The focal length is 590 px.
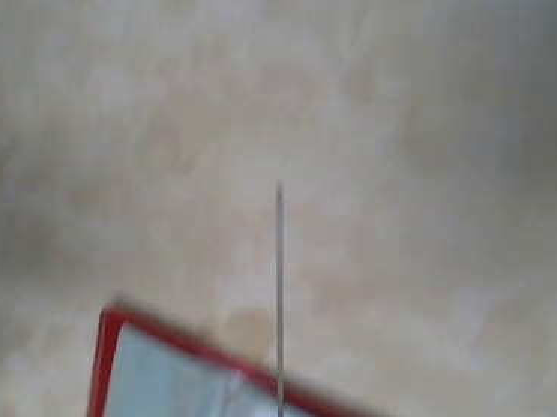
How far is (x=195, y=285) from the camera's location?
24.8 centimetres

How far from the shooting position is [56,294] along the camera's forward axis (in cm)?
30.2

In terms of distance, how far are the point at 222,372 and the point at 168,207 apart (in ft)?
0.247

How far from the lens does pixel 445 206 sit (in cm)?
18.9

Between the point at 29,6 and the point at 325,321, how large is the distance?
0.234 m

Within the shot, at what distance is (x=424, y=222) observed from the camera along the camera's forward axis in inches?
7.60

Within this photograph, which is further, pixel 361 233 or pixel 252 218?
pixel 252 218

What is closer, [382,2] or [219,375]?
[382,2]

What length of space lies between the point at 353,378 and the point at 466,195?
0.074 meters

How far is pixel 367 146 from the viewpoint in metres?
0.206

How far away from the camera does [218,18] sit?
245 mm

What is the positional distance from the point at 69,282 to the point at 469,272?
0.200 m

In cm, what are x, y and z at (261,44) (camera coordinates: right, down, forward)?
(-0.6, -6.3, 23.2)

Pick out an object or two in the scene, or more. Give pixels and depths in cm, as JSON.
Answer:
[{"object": "open red wallet", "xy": [174, 408], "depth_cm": 23.9}]

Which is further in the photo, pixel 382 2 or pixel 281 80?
pixel 281 80

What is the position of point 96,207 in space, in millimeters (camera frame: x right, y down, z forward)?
(-87, 0, 285)

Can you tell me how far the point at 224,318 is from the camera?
0.783ft

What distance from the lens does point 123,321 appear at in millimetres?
272
